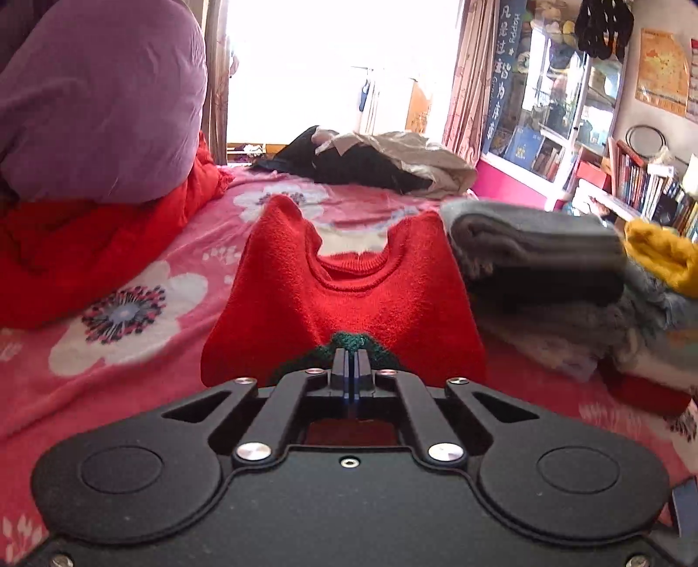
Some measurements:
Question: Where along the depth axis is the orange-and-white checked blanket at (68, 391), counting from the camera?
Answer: Not visible

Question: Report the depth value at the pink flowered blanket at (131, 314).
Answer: About 34 centimetres

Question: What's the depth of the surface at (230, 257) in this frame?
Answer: About 47 centimetres

